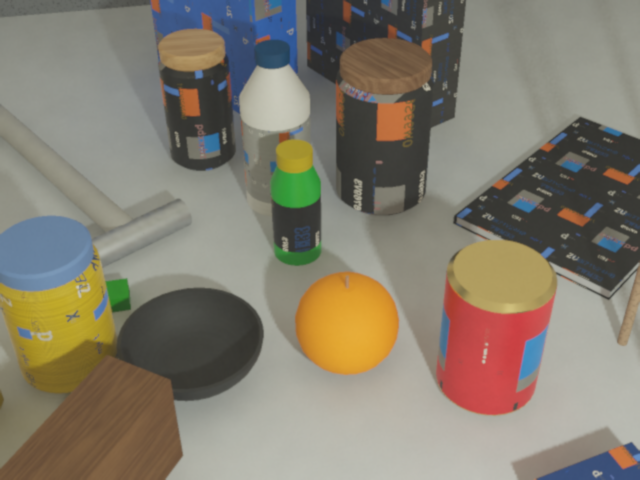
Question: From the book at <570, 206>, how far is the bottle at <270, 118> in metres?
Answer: 0.289 meters.

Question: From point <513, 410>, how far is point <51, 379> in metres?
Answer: 0.335 meters.

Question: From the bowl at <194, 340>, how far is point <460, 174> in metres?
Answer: 0.332 meters.

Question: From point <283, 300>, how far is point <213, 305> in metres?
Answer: 0.064 meters.

